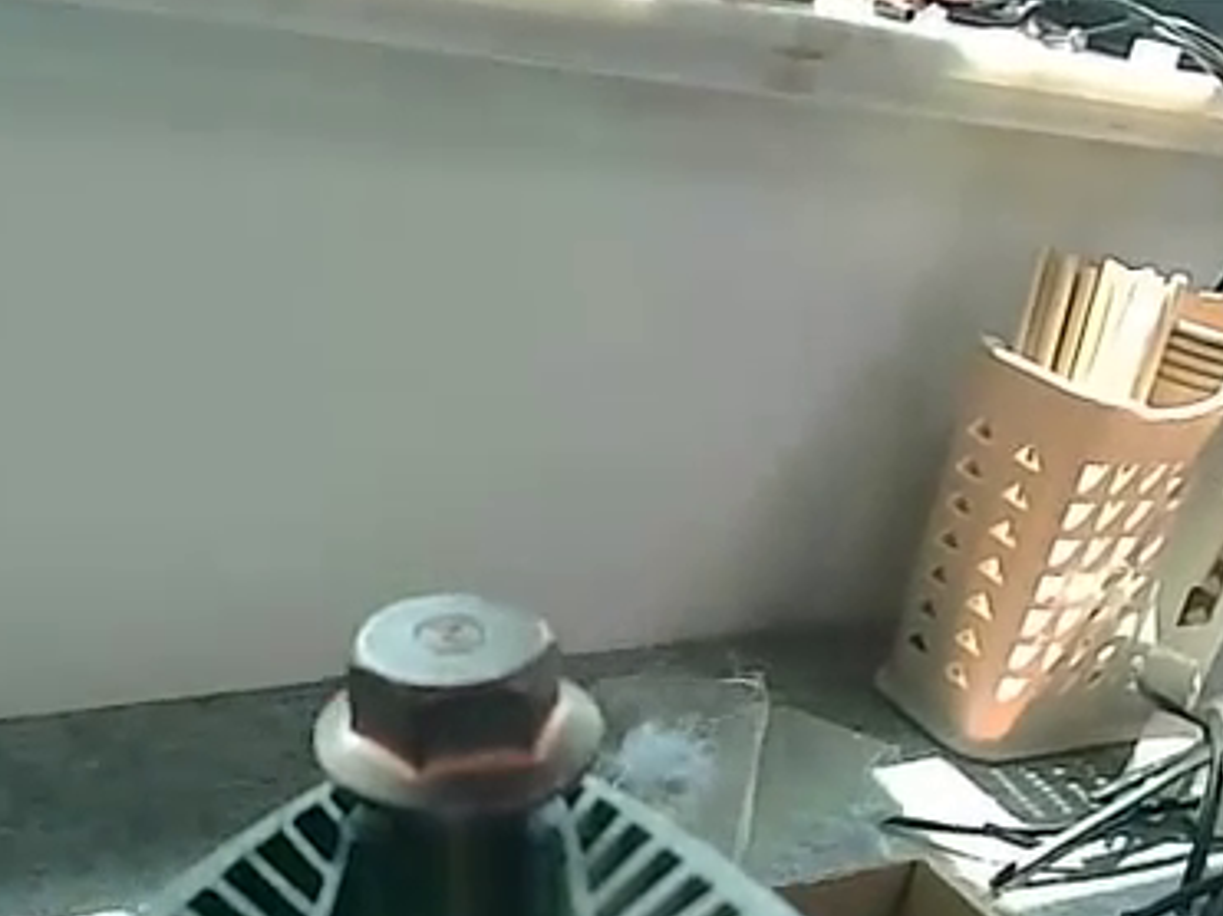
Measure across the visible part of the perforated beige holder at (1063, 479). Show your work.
Real size ≈ 9.2 cm
Edge pixels: (931, 517), (1156, 584)
Apparent size = √((1156 - 931)² + (584 - 517)²) = 235 px
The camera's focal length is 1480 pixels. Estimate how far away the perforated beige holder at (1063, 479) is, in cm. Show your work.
Distance = focal length · real size / apparent size = 1480 · 9.2 / 235 = 57.9 cm
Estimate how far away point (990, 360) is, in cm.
57.6
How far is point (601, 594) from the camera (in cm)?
62.3
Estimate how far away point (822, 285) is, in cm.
60.2
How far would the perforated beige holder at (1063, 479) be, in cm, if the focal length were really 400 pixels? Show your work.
Distance = focal length · real size / apparent size = 400 · 9.2 / 235 = 15.7 cm
